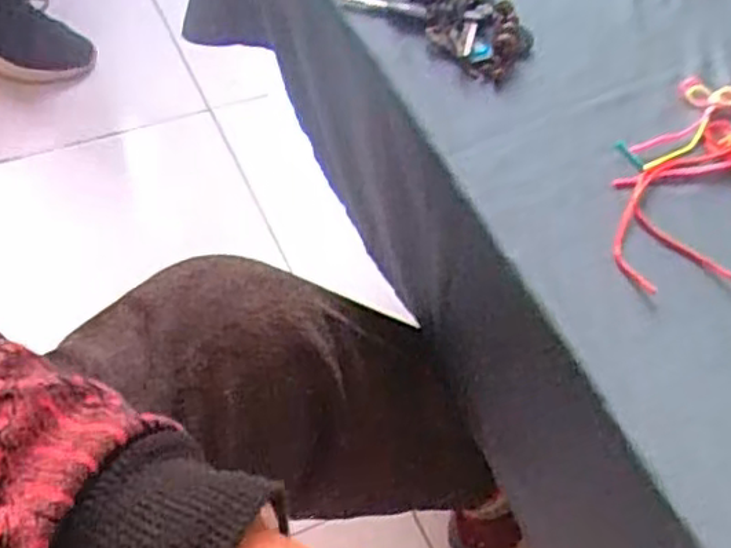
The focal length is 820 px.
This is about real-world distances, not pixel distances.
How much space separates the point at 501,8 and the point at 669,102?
0.140m

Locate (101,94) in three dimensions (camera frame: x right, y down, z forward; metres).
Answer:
(-0.385, -0.261, 1.182)

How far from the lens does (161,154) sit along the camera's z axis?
47.02 inches

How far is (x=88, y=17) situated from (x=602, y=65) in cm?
90.8

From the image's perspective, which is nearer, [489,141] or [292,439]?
[292,439]

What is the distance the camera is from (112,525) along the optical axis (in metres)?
0.211

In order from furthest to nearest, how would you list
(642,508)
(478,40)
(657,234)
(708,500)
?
(478,40) > (657,234) > (642,508) > (708,500)

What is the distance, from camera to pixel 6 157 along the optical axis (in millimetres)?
1170

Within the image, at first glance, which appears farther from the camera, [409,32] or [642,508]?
[409,32]

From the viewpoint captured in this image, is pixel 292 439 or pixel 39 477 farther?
pixel 292 439

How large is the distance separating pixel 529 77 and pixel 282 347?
27.6 centimetres

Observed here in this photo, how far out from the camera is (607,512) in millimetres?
465

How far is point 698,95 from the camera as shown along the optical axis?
585 millimetres

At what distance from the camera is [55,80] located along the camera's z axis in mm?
1188

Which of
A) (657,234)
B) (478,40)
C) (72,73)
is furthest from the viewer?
(72,73)

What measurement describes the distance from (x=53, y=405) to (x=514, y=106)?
41.0 centimetres

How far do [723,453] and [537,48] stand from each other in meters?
0.329

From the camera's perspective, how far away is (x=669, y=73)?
1.969 feet

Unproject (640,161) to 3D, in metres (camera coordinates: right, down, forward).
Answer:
(0.180, -0.073, 0.536)

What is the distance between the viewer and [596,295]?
1.520ft

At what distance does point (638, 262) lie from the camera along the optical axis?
48.4 cm

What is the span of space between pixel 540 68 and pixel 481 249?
173 millimetres

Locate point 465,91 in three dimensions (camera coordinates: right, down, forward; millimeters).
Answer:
(71, -129, 577)
